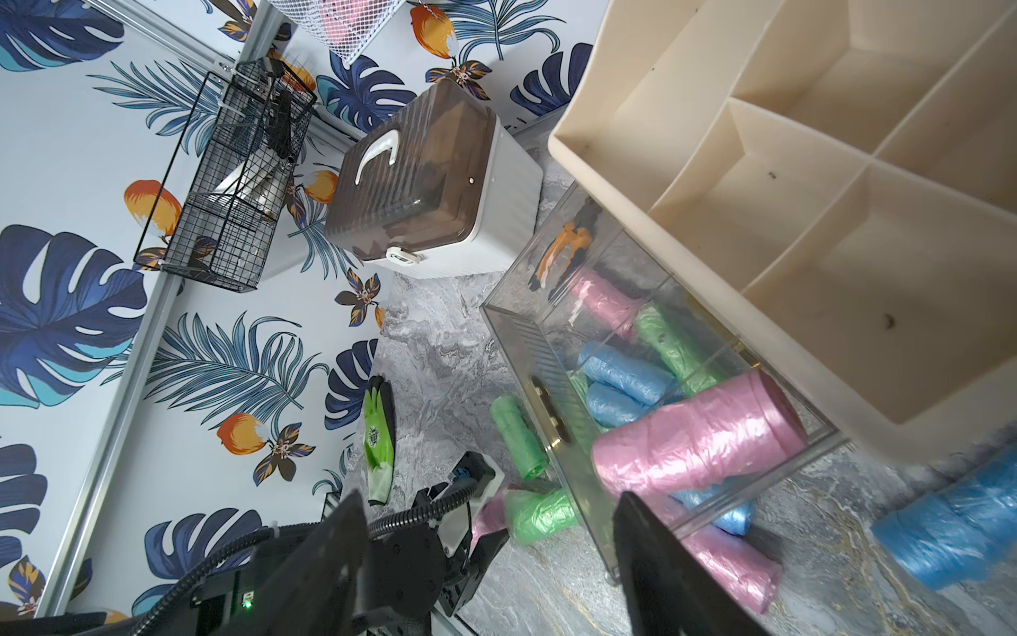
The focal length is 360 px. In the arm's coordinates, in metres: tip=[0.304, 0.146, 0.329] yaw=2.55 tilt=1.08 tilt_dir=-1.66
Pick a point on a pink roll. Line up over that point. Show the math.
Pink roll: pixel (732, 431)
Going straight down, the gripper lands at: (665, 500)
Error right in the picture ≈ 0.039 m
Error up in the picture ≈ 0.028 m
Picture right, in the arm's axes = (cos(yaw), sin(yaw)) = (cos(2.55), sin(2.55)) = (-0.830, 0.558)
Picture up, in the arm's axes = (-sin(yaw), cos(yaw)) = (-0.558, -0.830)
Move = error right × picture right + error up × picture up = 0.039 × (-0.830, 0.558) + 0.028 × (-0.558, -0.830) = (-0.048, -0.001) m
New position = tip + move = (0.304, 0.146) + (-0.048, -0.001) = (0.256, 0.145) m
Length of the move = √((-0.048)² + (-0.001)²) = 0.048 m
Lined up to begin with (within 0.02 m)? 0.048 ≥ 0.02, so no
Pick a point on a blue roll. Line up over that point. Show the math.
Blue roll: pixel (633, 376)
Going straight down, the gripper lands at: (665, 500)
Error right in the picture ≈ -0.063 m
Error up in the picture ≈ 0.102 m
Picture right, in the arm's axes = (cos(yaw), sin(yaw)) = (cos(2.55), sin(2.55)) = (-0.830, 0.558)
Picture up, in the arm's axes = (-sin(yaw), cos(yaw)) = (-0.558, -0.830)
Move = error right × picture right + error up × picture up = -0.063 × (-0.830, 0.558) + 0.102 × (-0.558, -0.830) = (-0.005, -0.120) m
New position = tip + move = (0.304, 0.146) + (-0.005, -0.120) = (0.299, 0.026) m
Length of the move = √((-0.005)² + (-0.120)²) = 0.120 m
Lined up to begin with (within 0.02 m)? 0.120 ≥ 0.02, so no
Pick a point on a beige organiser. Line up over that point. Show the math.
Beige organiser: pixel (792, 140)
Going straight down, the gripper lands at: (665, 500)
Error right in the picture ≈ 0.088 m
Error up in the picture ≈ 0.111 m
Picture right, in the arm's axes = (cos(yaw), sin(yaw)) = (cos(2.55), sin(2.55)) = (-0.830, 0.558)
Picture up, in the arm's axes = (-sin(yaw), cos(yaw)) = (-0.558, -0.830)
Move = error right × picture right + error up × picture up = 0.088 × (-0.830, 0.558) + 0.111 × (-0.558, -0.830) = (-0.135, -0.043) m
New position = tip + move = (0.304, 0.146) + (-0.135, -0.043) = (0.169, 0.103) m
Length of the move = √((-0.135)² + (-0.043)²) = 0.142 m
Lined up to begin with (within 0.02 m)? 0.142 ≥ 0.02, so no
